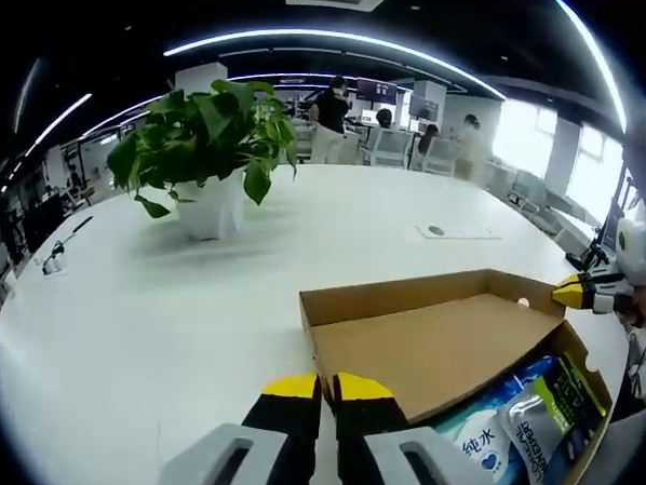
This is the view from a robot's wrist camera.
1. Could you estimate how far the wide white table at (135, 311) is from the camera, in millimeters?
242 mm
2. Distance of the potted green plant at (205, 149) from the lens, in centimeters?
27.7 cm
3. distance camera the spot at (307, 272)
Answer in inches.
13.3 in
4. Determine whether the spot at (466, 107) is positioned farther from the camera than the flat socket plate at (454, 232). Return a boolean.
True
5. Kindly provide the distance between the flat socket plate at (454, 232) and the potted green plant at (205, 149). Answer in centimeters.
54.0 cm
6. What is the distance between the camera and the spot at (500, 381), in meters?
0.128 m
